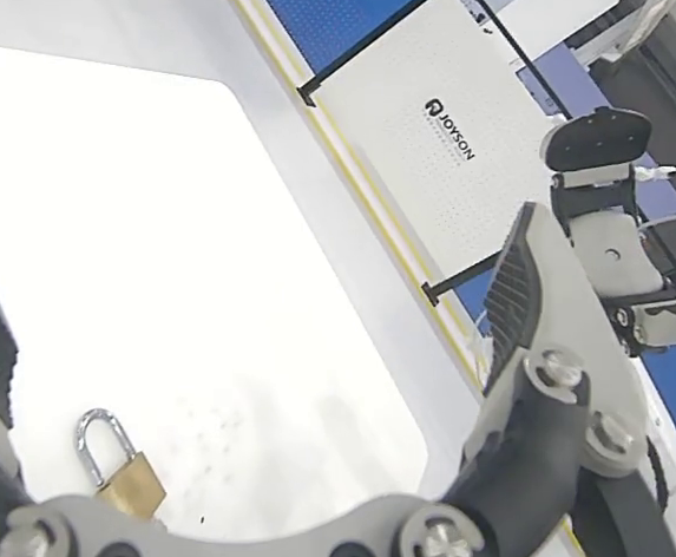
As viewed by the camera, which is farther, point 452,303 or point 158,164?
point 452,303

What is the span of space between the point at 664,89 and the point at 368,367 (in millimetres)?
7329

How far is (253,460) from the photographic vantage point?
0.491 meters

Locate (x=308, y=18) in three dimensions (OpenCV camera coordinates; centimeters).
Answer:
(-16.3, -161.7, 335.1)

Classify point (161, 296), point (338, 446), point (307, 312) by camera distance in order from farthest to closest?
point (307, 312)
point (338, 446)
point (161, 296)

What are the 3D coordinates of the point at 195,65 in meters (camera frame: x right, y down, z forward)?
(-0.636, -0.958, 2.401)

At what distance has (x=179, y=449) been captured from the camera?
424mm

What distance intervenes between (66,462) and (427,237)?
3.268 m

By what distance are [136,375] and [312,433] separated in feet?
0.745

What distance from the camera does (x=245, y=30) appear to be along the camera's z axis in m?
3.200

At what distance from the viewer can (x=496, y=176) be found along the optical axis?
325.5cm

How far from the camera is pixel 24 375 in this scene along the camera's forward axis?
33.6cm

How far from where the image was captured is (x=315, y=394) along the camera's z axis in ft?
2.061

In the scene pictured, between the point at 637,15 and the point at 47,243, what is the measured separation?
6.945m

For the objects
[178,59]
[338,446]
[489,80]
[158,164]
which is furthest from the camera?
[489,80]

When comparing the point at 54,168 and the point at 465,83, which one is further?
the point at 465,83

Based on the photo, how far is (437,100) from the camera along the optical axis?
3.241 meters

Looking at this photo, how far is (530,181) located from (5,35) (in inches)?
105.71

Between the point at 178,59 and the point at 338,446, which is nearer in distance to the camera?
the point at 338,446

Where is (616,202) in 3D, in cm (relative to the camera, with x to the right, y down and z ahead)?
(17.2, -4.8, 37.3)

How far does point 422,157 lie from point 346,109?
1.822 feet

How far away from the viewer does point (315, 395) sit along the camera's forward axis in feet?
2.053

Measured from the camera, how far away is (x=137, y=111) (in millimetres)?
566
